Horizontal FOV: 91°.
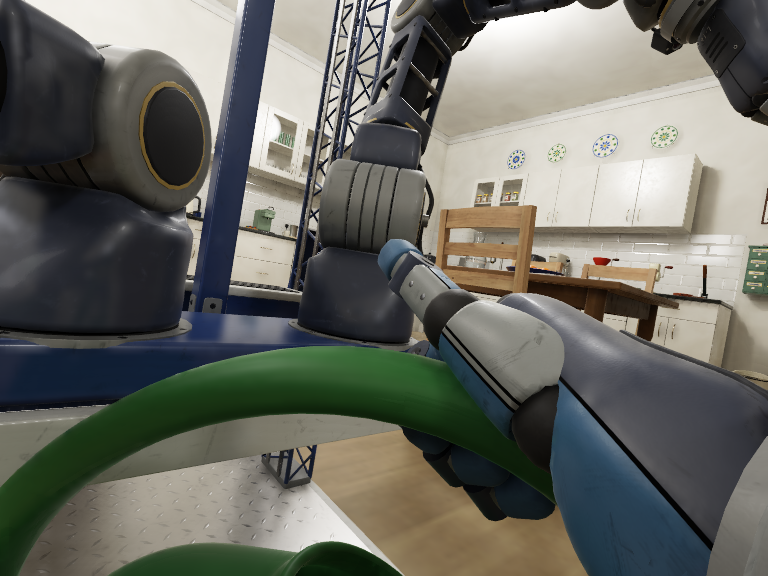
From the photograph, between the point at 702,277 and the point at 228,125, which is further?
the point at 702,277

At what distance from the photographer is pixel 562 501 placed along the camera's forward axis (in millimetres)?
64

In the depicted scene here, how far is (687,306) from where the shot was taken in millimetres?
3066

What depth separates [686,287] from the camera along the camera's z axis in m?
3.553

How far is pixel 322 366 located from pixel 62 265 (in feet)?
0.760

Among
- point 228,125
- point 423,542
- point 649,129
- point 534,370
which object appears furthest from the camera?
point 649,129

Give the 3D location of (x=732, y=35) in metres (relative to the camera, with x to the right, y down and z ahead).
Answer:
(0.259, -0.188, 0.281)

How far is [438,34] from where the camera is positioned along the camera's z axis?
0.569 m

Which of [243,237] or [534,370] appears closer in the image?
[534,370]

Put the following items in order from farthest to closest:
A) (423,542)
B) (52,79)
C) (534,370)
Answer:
(423,542) > (52,79) > (534,370)

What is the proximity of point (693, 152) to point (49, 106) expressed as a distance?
189.64 inches

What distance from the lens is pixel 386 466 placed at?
4.177ft

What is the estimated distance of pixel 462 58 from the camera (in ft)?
12.862

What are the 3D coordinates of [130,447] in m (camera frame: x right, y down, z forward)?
(-0.076, 0.048, 0.113)

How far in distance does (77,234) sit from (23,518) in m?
0.181

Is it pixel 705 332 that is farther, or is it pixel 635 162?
pixel 635 162

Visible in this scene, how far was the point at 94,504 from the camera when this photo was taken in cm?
61.0

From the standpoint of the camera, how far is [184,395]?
106mm

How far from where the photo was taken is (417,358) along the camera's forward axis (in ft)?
0.344

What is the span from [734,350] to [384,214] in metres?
4.197

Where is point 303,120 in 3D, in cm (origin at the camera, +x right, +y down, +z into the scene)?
(-87.7, -182.4, 411.5)

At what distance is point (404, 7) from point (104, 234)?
1.797ft

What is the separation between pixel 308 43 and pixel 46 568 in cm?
473.4
